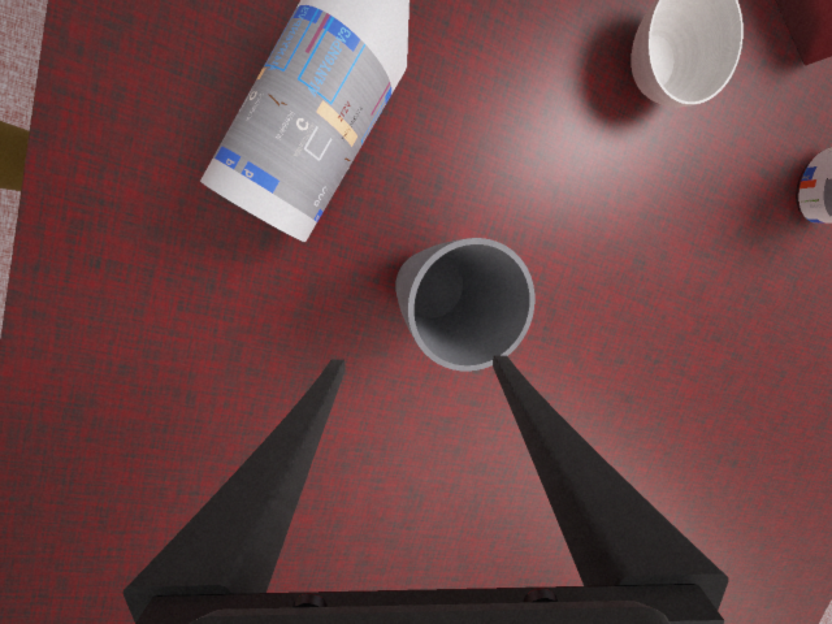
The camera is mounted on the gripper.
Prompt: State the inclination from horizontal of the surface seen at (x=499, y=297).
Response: 84°

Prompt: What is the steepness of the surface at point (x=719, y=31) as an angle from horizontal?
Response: 69°

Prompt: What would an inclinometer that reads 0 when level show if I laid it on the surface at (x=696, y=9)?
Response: 59°

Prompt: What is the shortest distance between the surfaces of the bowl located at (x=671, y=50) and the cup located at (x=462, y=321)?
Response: 186 mm

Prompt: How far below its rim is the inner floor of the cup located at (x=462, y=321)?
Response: 87 mm

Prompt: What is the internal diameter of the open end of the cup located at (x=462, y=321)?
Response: 70 mm

